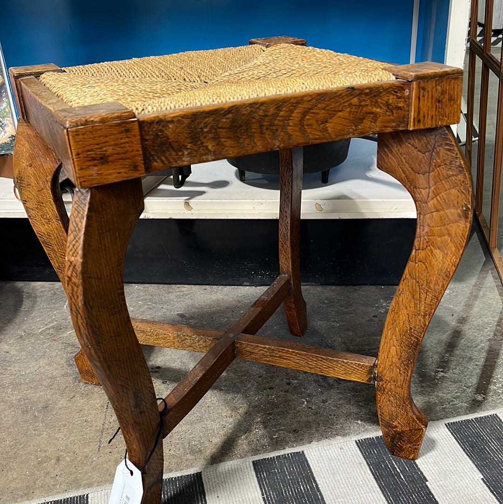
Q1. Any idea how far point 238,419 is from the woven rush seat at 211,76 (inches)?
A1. 16.8 inches

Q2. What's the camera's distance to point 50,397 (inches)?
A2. 48.2 inches

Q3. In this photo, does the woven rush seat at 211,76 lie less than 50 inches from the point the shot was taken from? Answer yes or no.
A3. Yes

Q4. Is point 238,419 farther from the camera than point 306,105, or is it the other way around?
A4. Point 238,419

